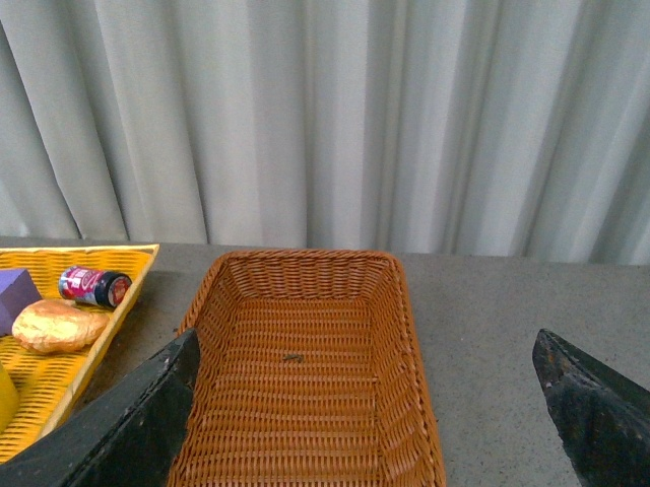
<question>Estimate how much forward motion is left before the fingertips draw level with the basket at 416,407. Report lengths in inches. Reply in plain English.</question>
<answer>It's 5.9 inches.</answer>
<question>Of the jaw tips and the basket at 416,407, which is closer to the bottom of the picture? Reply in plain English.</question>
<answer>The basket at 416,407 is nearer the bottom of the picture than the jaw tips.</answer>
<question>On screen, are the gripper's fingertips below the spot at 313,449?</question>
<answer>No.</answer>
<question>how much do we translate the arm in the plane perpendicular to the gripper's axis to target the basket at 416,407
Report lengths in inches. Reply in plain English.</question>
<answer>2.7 inches right and 8.4 inches down, roughly.</answer>
